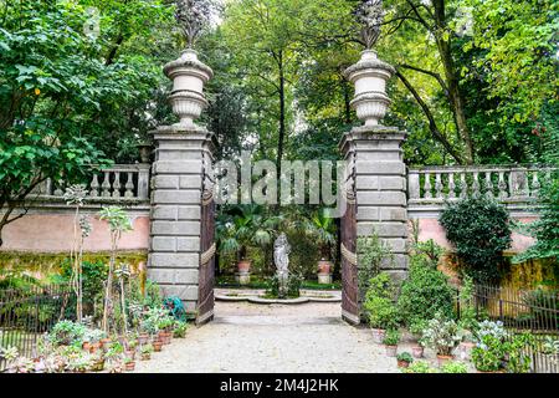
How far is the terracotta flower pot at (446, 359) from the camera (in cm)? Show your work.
Endpoints: (437, 359), (453, 359)
Actual size ≈ 22.7 cm
Apparent size = 453 - 437 = 16 px
Focal length ≈ 420 px
Distance = focal length * actual size / apparent size = 420 * 22.7 / 16 = 595.9 cm
